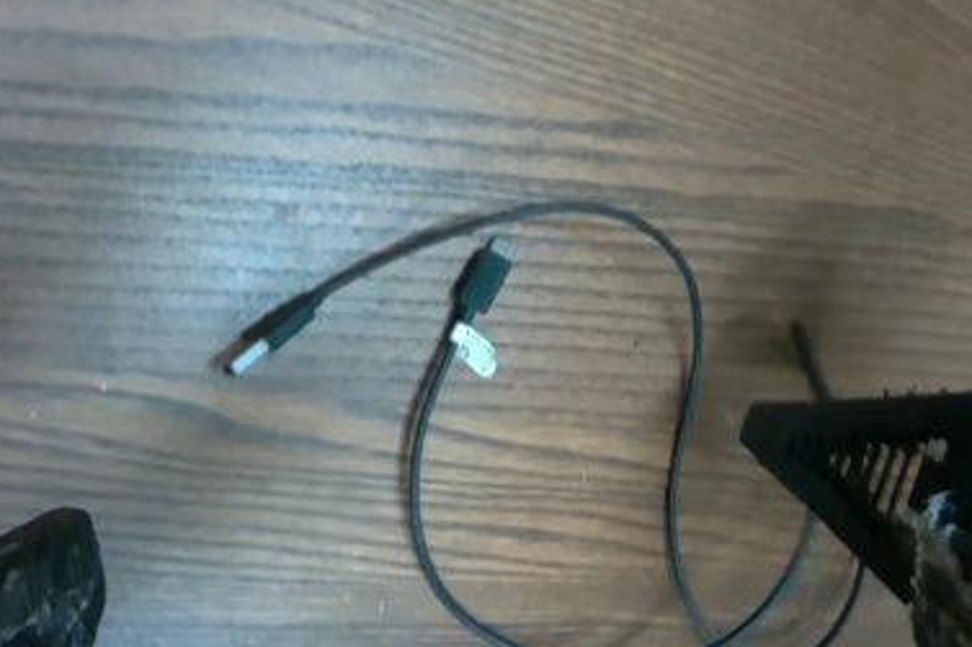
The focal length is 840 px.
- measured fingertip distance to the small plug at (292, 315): 188 mm
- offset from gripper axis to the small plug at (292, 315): 73 mm to the left; 60 mm down
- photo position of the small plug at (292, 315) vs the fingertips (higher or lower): higher
